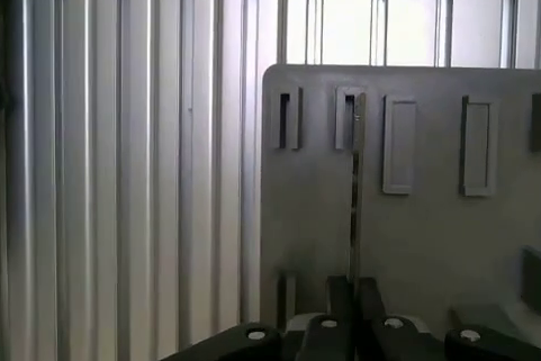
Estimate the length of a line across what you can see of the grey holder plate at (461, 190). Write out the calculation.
Real size ~ 16.2 cm
Edge pixels: (441, 333), (448, 69)
Size in pixels = sqrt((448 - 441)**2 + (333 - 69)**2) = 264 px
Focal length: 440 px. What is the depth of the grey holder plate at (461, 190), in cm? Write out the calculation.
Distance = focal length * real size / size in pixels = 440 * 16.2 / 264 = 27.0 cm
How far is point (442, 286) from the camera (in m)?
0.27
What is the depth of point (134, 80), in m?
0.28
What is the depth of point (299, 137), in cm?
26.6
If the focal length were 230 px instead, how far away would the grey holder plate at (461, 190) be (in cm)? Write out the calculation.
Distance = focal length * real size / size in pixels = 230 * 16.2 / 264 = 14.1 cm
